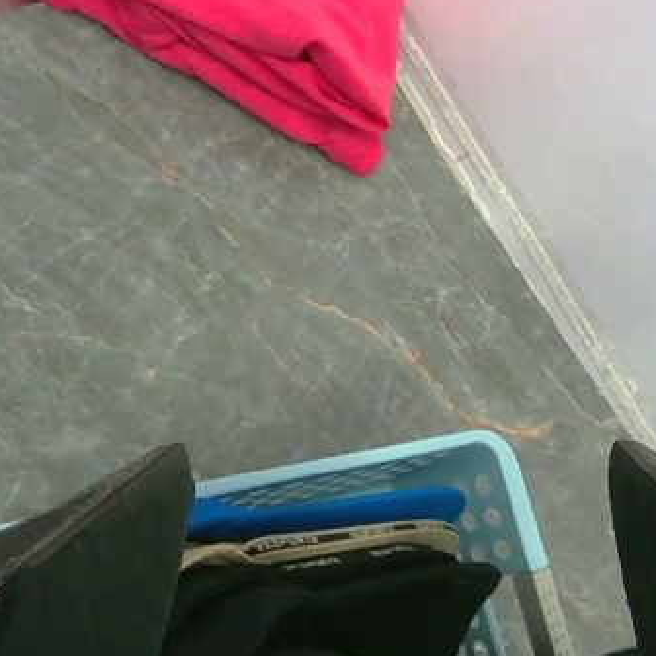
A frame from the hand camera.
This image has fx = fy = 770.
Would the light blue basket at (498, 526) require a move to the left to line up with the stationary gripper? Return a boolean.
=> true
Is it true that advancing the gripper 42 mm would make its fingertips undershoot the light blue basket at (498, 526)? Return a boolean.
=> true
